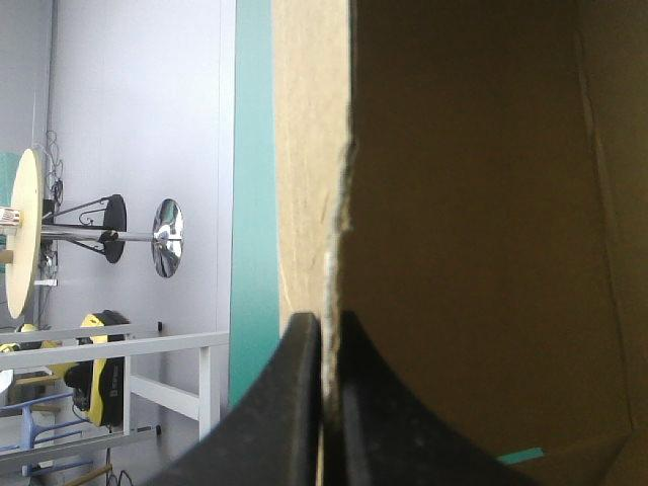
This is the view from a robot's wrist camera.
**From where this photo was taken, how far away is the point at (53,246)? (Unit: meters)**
4.156 meters

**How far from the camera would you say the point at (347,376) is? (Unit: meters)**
0.087 meters

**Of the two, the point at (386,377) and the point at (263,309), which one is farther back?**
The point at (263,309)

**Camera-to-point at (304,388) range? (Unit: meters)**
0.084 meters

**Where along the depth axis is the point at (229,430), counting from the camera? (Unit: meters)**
0.072 meters

